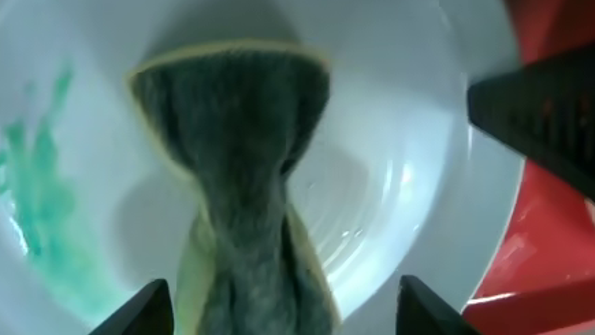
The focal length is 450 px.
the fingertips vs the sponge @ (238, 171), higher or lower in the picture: lower
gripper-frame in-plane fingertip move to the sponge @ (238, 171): left: 1.2 cm, up: 1.5 cm
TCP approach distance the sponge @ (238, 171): 3.0 cm
